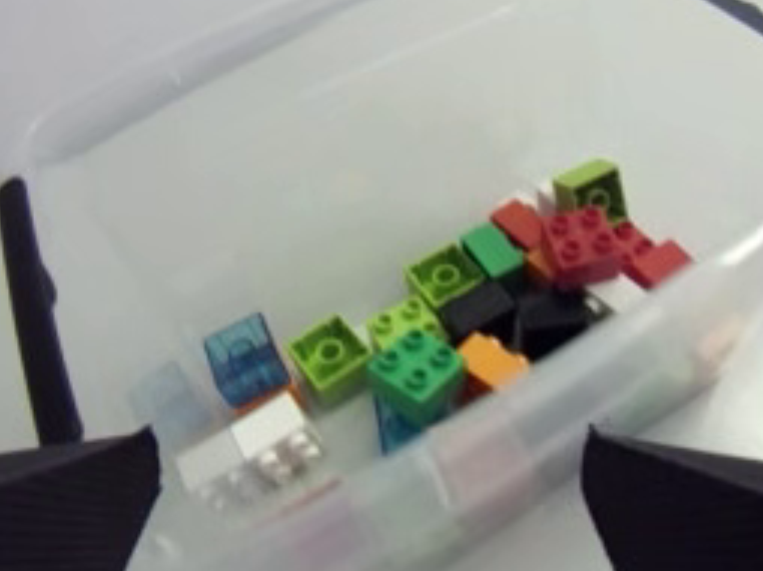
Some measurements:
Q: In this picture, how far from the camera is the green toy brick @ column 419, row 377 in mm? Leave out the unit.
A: 293
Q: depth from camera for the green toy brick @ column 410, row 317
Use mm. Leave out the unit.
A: 333
